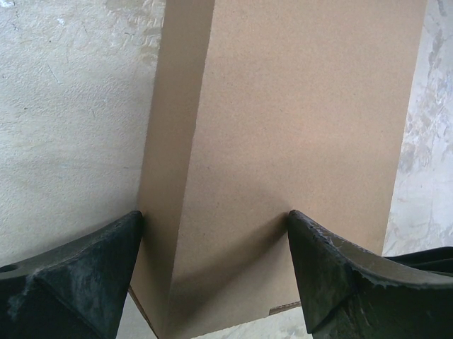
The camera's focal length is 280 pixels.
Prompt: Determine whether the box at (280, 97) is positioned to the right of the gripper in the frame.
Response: Yep.

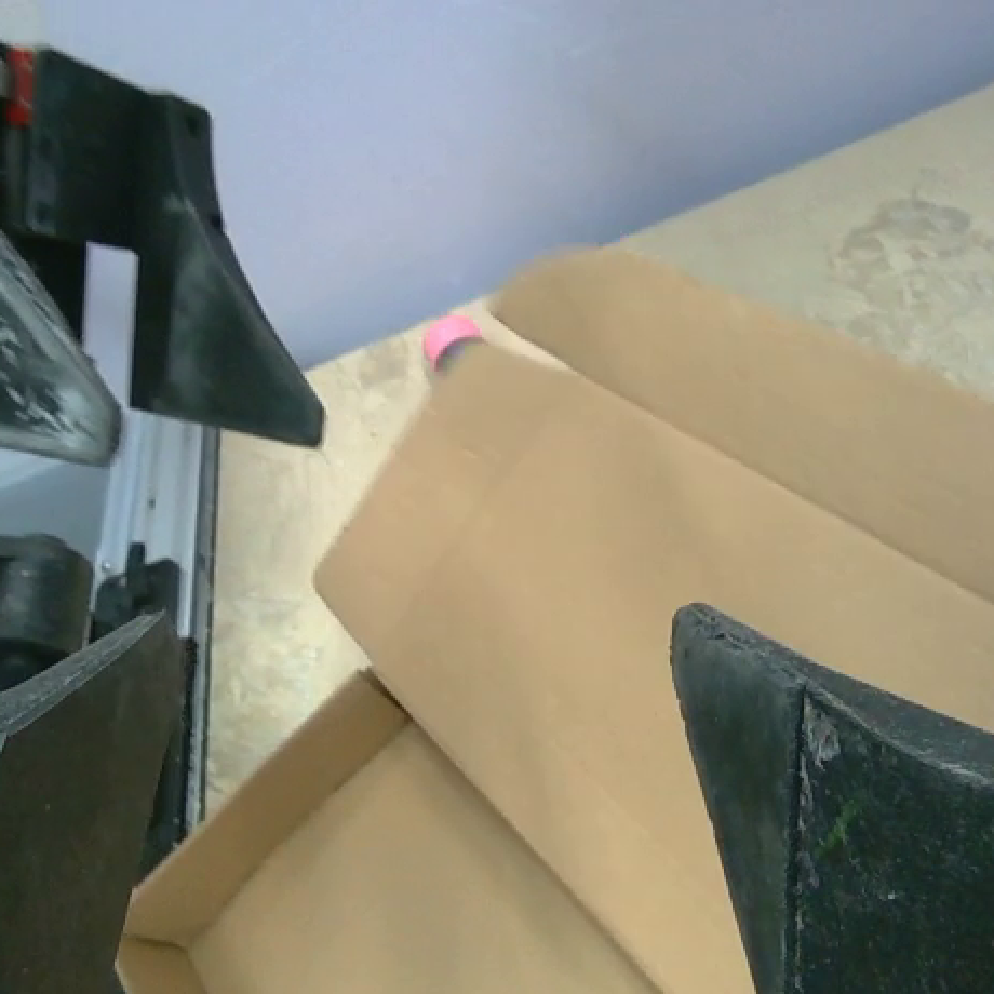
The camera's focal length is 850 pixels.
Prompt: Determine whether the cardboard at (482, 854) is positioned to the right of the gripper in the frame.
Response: Yep.

